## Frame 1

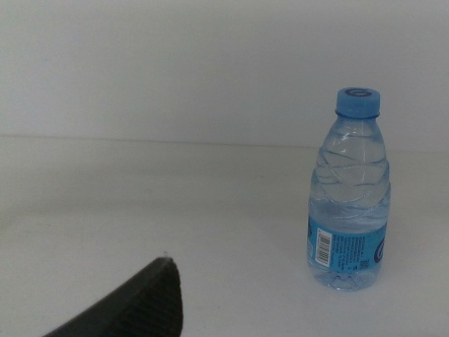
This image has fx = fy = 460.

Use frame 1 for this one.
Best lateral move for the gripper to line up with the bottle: right.
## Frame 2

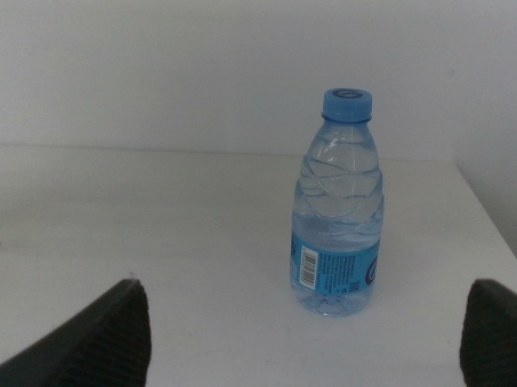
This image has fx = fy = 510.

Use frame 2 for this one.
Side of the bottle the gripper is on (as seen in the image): left
